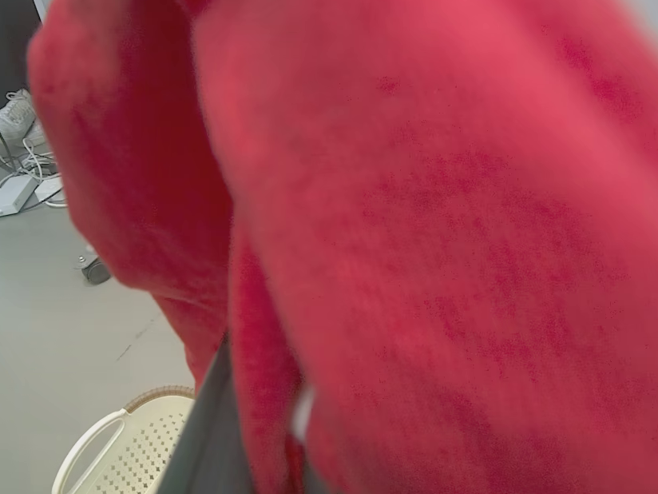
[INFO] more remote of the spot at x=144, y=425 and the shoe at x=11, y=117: the shoe at x=11, y=117
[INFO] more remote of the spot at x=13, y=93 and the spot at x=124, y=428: the spot at x=13, y=93
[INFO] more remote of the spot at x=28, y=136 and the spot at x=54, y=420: the spot at x=28, y=136
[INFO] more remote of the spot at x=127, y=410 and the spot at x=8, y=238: the spot at x=8, y=238
